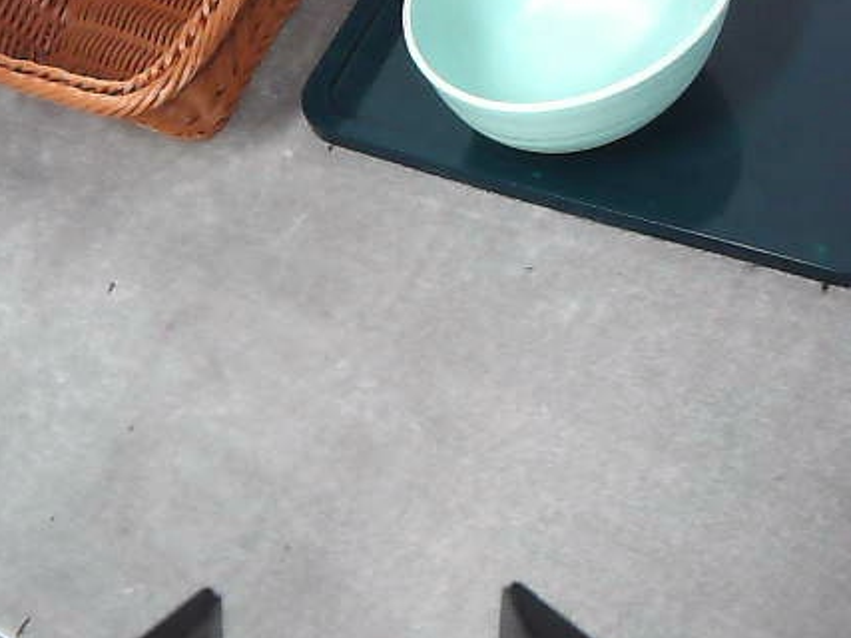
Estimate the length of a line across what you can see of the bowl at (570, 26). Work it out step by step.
True span ≈ 11.0 cm
Opposite edges: (405, 38), (716, 38)
Apparent span = 716 − 405 = 311 px
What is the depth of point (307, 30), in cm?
44.7
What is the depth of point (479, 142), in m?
0.382
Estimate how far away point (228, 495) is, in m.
0.357
